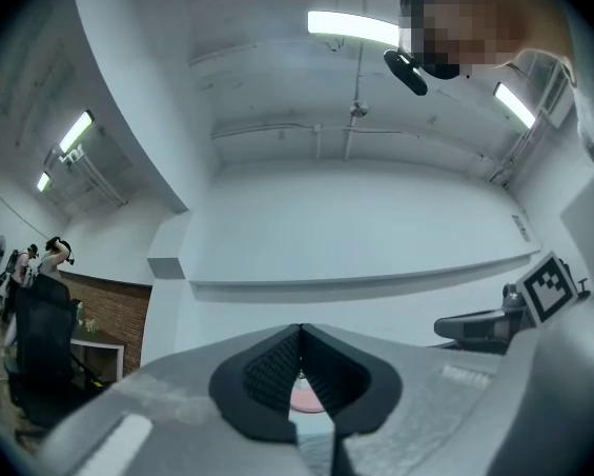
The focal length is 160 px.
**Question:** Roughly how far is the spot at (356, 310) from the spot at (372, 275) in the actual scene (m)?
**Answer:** About 0.303 m apart.

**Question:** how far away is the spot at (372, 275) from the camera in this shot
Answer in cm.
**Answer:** 112.4 cm or so.

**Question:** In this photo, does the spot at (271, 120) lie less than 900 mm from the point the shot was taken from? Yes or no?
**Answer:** No

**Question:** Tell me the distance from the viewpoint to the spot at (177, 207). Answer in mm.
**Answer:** That's 1322 mm.

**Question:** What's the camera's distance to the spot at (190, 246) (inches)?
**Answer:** About 49.2 in from the camera.

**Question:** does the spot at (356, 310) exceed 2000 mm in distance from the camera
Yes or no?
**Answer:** No

